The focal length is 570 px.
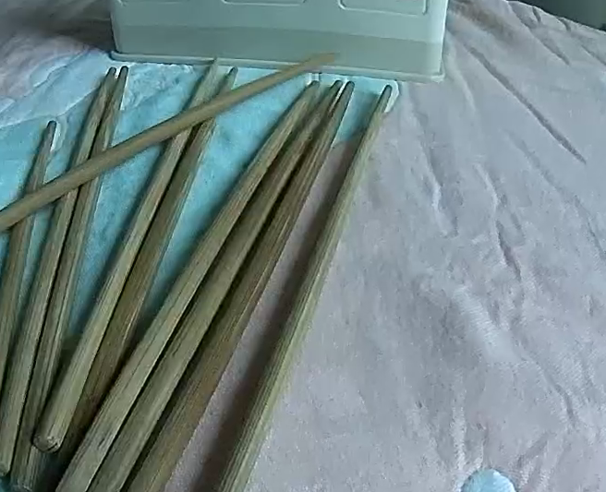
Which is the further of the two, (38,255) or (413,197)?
(413,197)

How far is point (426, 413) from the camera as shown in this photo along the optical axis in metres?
0.148

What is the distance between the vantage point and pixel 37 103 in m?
0.281

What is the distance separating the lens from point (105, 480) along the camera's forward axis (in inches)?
4.79

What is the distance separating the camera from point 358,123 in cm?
26.2

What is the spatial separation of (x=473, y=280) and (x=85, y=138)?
171 mm

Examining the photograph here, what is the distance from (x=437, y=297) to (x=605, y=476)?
0.250 ft

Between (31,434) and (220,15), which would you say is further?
(220,15)

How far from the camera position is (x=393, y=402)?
150 millimetres

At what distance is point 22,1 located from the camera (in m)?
0.456

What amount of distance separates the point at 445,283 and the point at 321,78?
158 mm

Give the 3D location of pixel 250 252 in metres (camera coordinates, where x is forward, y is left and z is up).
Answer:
(0.190, 0.017, -0.002)

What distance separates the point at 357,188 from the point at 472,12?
0.926ft

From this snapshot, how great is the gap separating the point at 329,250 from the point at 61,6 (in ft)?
1.225

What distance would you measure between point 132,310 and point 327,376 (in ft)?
0.200

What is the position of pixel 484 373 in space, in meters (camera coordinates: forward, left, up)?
(0.158, -0.054, -0.034)

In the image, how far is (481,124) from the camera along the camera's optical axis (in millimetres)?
272

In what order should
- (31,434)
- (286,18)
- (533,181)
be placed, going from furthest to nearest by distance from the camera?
1. (286,18)
2. (533,181)
3. (31,434)

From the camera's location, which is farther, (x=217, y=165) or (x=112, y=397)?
(x=217, y=165)

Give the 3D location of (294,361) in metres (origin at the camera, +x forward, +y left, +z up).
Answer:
(0.158, 0.002, -0.032)

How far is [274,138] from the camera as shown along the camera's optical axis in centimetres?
23.8

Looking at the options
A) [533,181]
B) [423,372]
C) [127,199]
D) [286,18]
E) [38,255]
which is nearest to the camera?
[423,372]

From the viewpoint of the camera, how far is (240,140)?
0.245 metres
